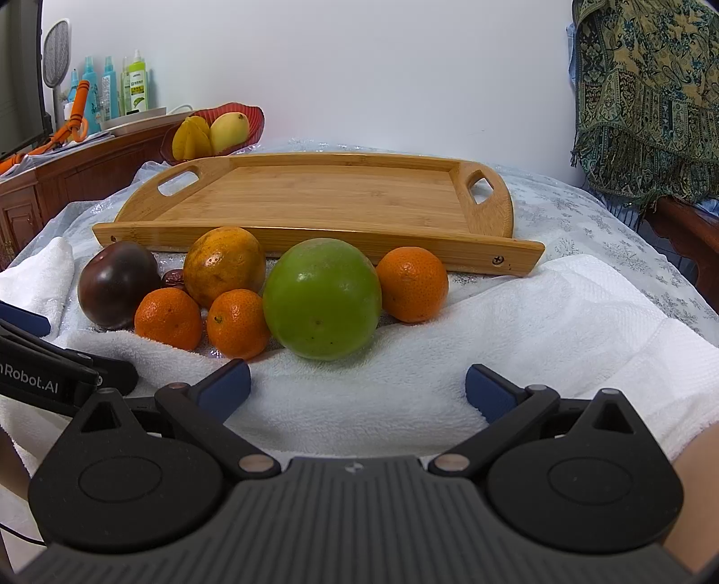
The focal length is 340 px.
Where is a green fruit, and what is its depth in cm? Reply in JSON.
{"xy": [323, 293], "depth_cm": 13.9}
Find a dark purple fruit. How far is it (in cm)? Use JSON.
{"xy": [116, 280], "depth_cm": 16.6}
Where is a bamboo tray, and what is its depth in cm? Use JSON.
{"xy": [380, 203], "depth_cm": 30.0}
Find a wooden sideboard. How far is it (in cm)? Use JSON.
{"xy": [90, 173], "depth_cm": 42.5}
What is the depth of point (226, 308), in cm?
15.8
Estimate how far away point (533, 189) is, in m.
0.432
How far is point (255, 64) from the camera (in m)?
0.672
